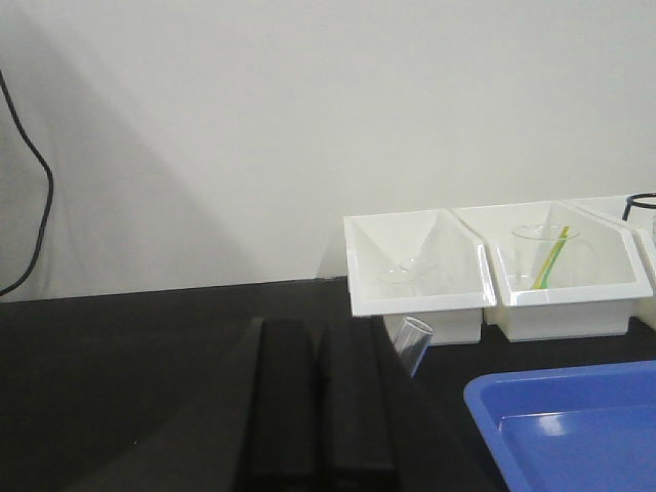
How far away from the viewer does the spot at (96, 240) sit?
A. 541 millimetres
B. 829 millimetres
B
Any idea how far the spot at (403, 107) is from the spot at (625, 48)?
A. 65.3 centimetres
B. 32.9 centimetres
B
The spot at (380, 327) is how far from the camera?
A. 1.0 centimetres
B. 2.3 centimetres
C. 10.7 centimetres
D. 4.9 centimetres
C
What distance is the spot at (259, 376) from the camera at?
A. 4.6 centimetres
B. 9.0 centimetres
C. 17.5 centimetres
B
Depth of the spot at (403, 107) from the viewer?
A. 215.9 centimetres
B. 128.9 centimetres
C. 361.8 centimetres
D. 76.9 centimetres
D
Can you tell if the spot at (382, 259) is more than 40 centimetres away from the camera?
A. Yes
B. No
A
